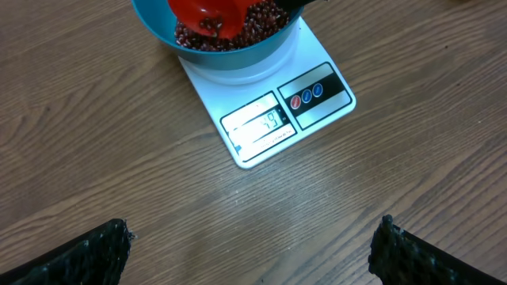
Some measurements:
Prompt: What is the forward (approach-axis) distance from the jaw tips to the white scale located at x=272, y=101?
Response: about 20.4 cm

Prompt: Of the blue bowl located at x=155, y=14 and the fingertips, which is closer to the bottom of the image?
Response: the fingertips

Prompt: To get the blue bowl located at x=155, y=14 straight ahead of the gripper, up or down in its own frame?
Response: up

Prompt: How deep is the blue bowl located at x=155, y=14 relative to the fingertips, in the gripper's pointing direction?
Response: about 21.3 cm

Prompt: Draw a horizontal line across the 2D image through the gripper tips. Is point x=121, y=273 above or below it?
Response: below

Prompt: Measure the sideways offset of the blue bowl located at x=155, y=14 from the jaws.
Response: left by 9.7 cm

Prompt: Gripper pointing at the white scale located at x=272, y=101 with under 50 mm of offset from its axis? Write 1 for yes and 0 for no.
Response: 1

